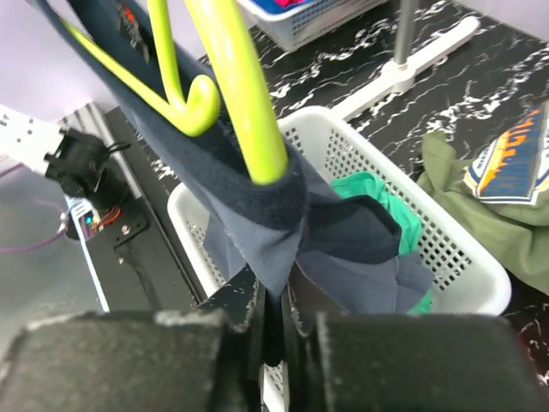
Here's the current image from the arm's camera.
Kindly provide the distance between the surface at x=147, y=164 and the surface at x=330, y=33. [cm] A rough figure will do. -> 48
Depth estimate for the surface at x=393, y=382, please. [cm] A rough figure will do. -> 3
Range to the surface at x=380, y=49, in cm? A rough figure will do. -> 67
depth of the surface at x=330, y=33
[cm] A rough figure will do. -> 72
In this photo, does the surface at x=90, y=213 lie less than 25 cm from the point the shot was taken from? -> nope
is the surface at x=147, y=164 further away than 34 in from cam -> nope
